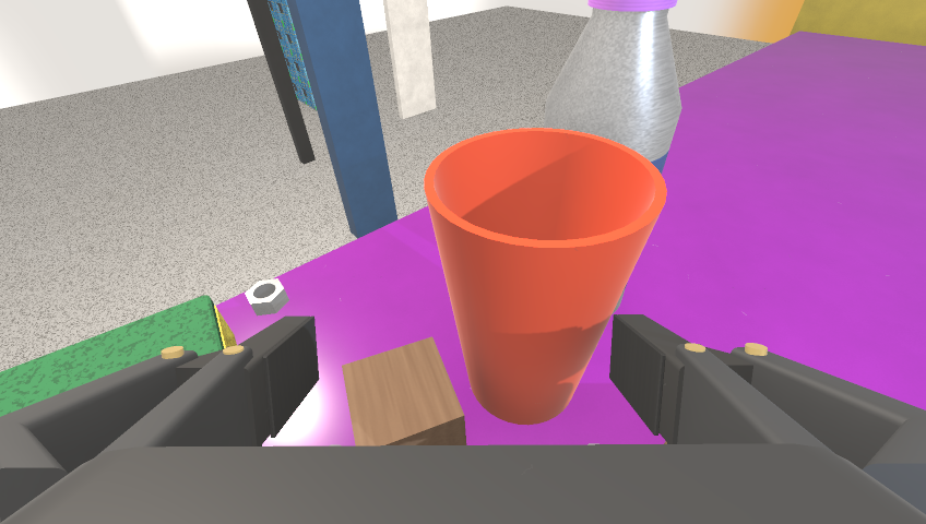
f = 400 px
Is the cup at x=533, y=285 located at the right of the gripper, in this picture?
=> Yes
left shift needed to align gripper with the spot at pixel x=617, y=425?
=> No
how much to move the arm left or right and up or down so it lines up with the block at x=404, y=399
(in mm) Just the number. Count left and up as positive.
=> [+22, -22]
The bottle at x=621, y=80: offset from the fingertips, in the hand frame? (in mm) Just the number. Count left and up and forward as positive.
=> [-56, +92, +21]
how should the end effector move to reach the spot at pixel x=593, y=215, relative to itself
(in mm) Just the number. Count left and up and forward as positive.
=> [-50, +43, +25]
